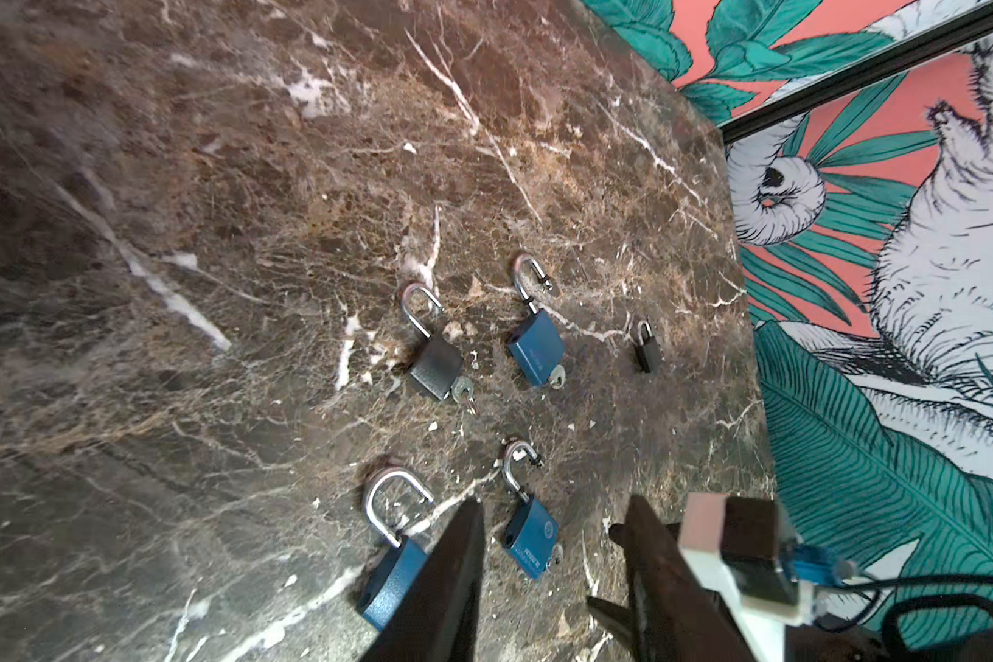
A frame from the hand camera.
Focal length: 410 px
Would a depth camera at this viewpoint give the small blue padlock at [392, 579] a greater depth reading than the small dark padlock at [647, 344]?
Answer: no
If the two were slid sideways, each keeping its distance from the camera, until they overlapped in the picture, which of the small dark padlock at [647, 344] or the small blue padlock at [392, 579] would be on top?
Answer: the small blue padlock
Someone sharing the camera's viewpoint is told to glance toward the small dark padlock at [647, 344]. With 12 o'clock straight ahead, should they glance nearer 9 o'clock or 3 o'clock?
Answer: 3 o'clock
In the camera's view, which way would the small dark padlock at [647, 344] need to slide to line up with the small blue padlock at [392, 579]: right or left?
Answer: left
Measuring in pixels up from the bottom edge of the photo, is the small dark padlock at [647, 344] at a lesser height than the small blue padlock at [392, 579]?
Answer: no
